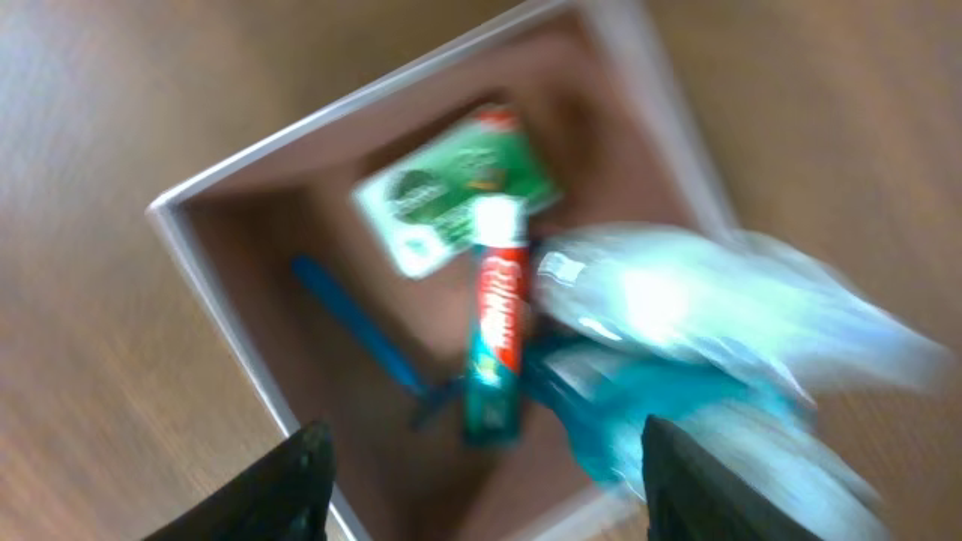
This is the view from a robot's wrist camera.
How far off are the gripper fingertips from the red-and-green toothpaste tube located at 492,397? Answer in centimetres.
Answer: Approximately 17.4 centimetres.
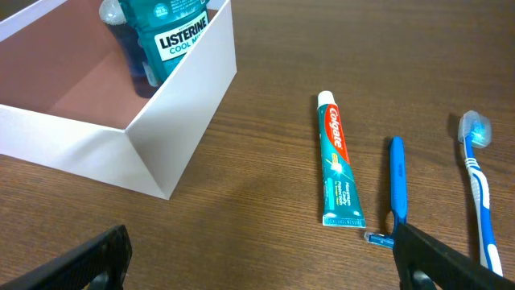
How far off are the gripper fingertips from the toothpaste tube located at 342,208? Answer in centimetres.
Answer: Approximately 13.6 centimetres.
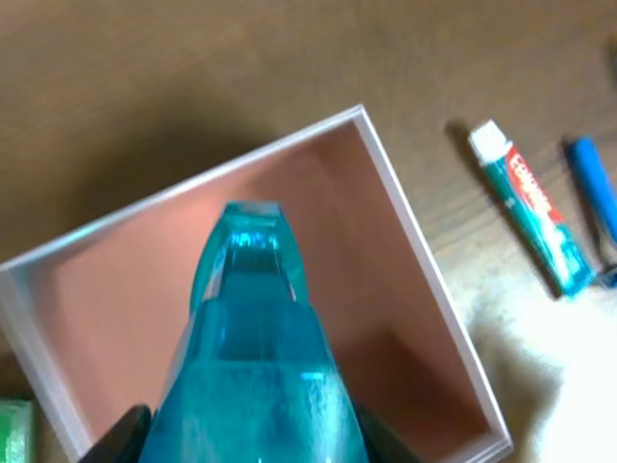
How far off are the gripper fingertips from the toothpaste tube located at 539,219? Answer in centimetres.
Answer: Approximately 32.0 centimetres.
